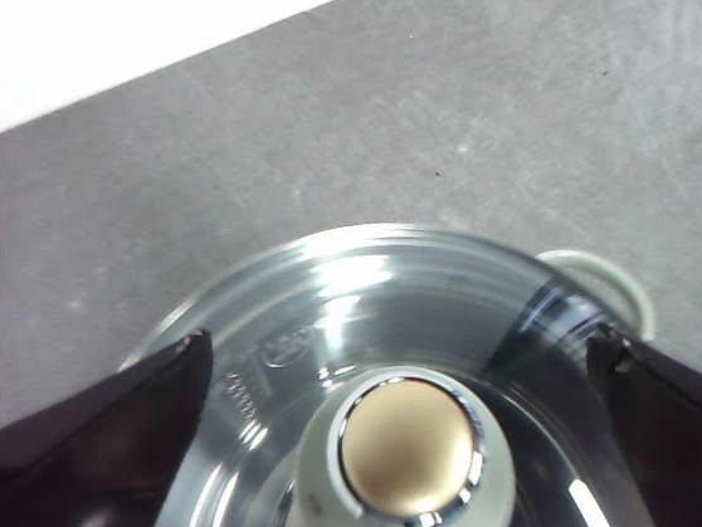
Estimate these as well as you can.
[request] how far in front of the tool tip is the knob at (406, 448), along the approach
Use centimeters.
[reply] 3
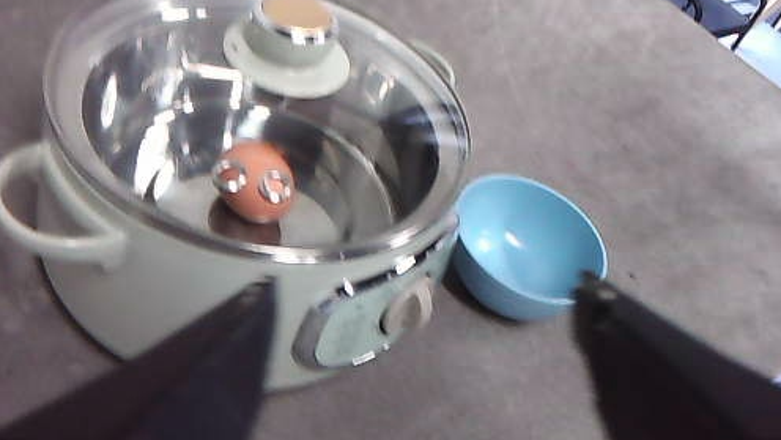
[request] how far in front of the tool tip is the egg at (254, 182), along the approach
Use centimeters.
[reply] 29
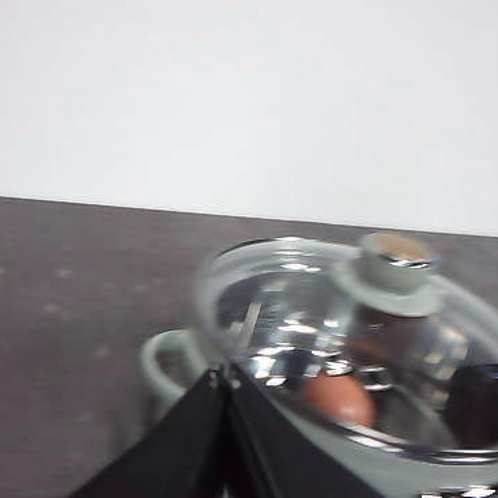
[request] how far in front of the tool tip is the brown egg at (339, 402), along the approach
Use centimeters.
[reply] 25
